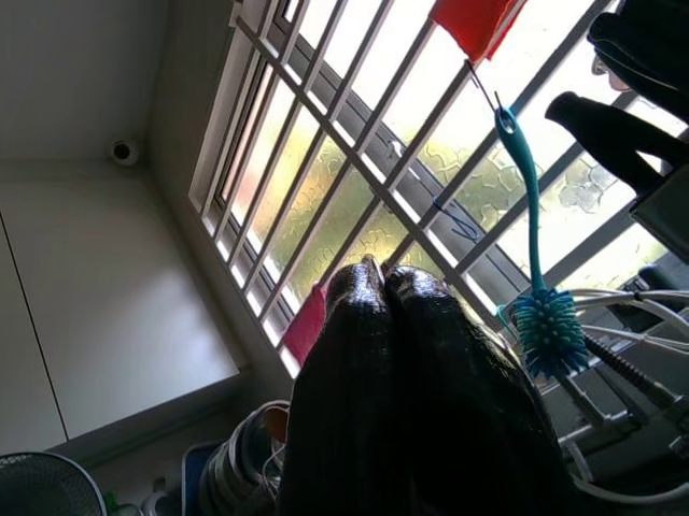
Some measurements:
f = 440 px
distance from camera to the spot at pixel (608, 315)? Depth: 61 cm.
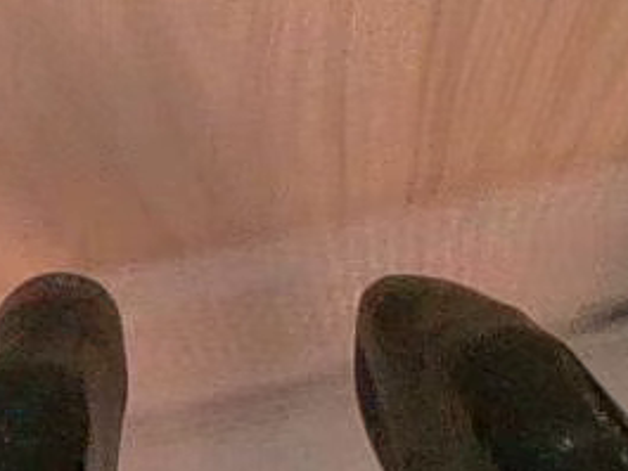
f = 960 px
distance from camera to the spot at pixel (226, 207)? Depth: 38 cm.
